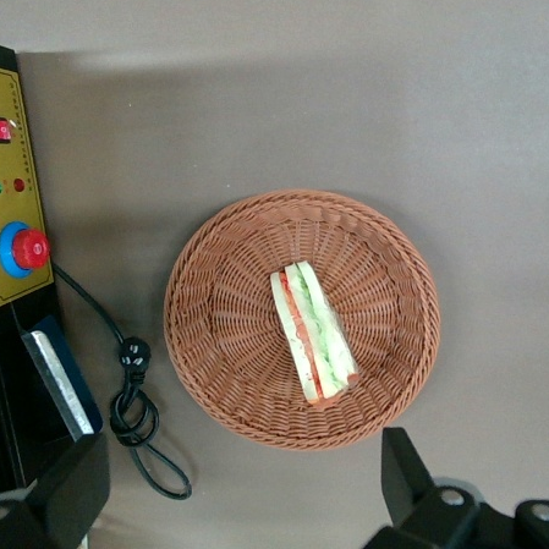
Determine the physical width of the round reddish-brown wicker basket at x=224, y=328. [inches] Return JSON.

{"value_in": 11.5}

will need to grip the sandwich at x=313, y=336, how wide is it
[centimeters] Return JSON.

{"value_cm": 5.3}

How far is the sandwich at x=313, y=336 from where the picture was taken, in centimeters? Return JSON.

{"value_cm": 46.3}

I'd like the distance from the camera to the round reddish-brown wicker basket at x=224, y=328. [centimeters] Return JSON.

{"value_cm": 55.5}

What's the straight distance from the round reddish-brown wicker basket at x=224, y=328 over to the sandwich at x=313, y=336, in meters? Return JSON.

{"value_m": 0.139}

